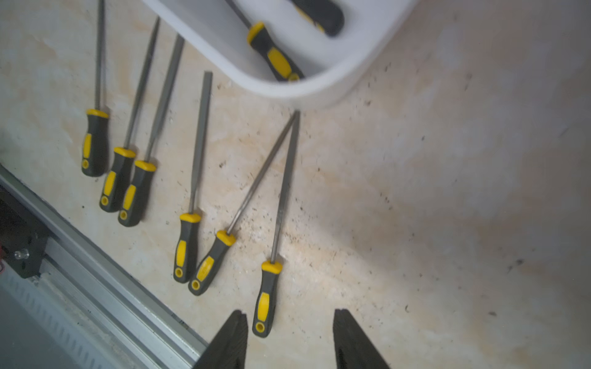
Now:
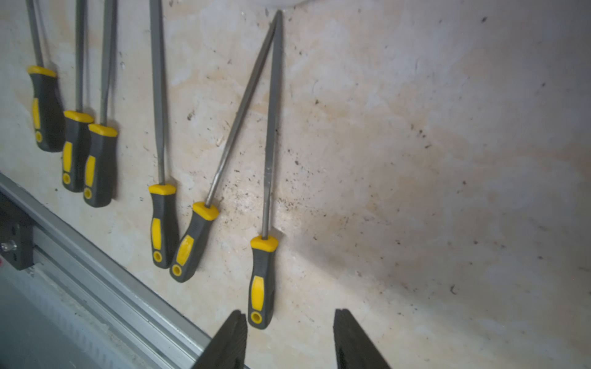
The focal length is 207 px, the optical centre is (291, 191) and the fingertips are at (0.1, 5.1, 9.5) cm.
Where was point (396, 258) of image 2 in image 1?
[369, 284]
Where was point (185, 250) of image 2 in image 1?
[205, 268]
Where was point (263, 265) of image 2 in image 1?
[270, 284]
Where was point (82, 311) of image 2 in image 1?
[86, 321]
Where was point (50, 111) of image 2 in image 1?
[99, 145]
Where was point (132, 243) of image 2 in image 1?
[150, 259]
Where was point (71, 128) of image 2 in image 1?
[118, 161]
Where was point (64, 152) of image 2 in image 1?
[106, 179]
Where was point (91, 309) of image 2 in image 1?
[95, 319]
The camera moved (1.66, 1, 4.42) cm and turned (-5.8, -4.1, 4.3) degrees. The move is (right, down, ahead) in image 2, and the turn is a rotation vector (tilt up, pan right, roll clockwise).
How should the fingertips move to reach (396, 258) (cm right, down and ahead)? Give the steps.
Same point in image 1: (369, 284)
Lens distortion: small
Without the rotation = (369, 284) rotated by (5.8, 4.1, -4.3) degrees = (389, 256)
Shift in x = 389 - 396 = -7 px, too small to triangulate
Estimated depth ~ 11.0 cm
Right of the camera ~ 5.6 cm
Down from the camera ~ 3.3 cm
From the fingertips = (right, down, depth) - fingertips = (5.6, 3.3, 11.0) - (0.1, 5.1, 9.5) = (5.5, -1.8, 1.5) cm
Between the fingers? no
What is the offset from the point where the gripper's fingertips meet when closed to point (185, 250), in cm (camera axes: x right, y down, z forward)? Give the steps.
Same point in image 1: (205, 268)
Lens distortion: small
Without the rotation = (205, 268) rotated by (5.8, 4.1, -4.3) degrees = (229, 249)
Shift in x = 229 - 185 = 44 px
Pixels from centre = 229 - 291 = -62 px
Depth = (focal length * move right - pixels from centre * move ahead) / shift = (207 * 1.66 - (-62) * 4.42) / 44 = (343.62 - (-274.04)) / 44 = 617.66 / 44 = 14.0 cm
Right of the camera ~ -7.2 cm
Down from the camera ~ 3.7 cm
From the fingertips = (right, down, depth) - fingertips = (-7.2, 3.7, 14.0) - (0.1, 5.1, 9.5) = (-7.3, -1.4, 4.5) cm
Between the fingers? no
